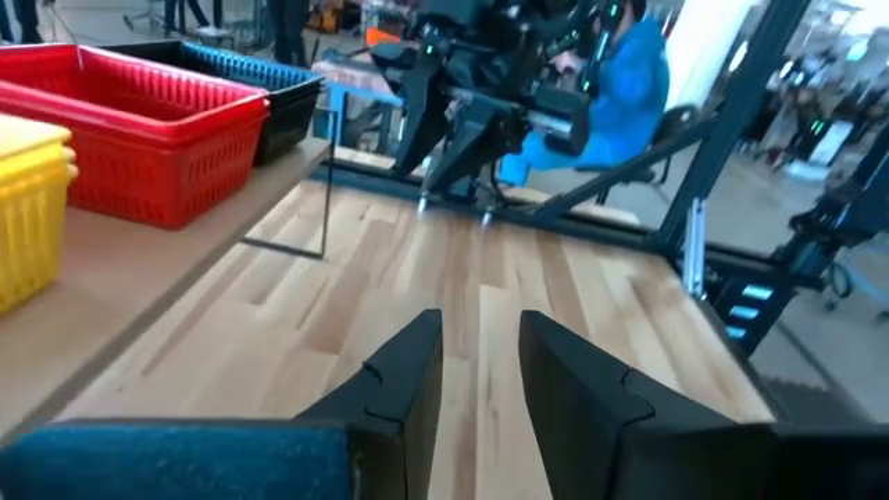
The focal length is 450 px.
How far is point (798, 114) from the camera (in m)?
3.958
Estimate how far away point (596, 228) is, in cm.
78.0
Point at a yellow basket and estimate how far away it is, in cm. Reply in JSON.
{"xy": [38, 171], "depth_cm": 18.2}
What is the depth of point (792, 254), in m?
0.787
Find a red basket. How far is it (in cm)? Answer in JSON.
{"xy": [153, 145], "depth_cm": 23.4}
